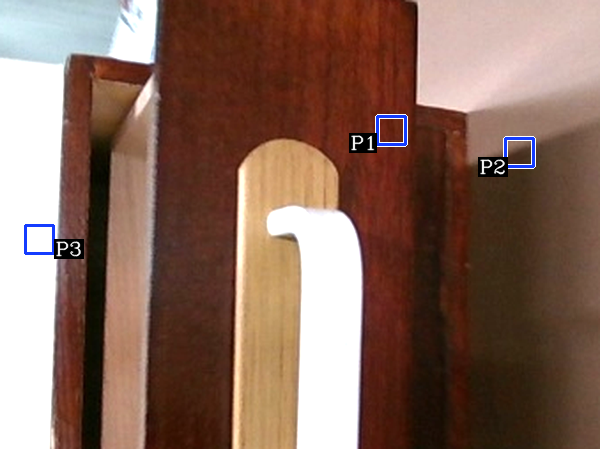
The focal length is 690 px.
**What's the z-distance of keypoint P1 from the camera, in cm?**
~20.4 cm

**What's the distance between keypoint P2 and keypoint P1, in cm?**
~14.7 cm

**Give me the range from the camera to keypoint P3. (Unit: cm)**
~29.9 cm

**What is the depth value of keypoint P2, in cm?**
~32.9 cm

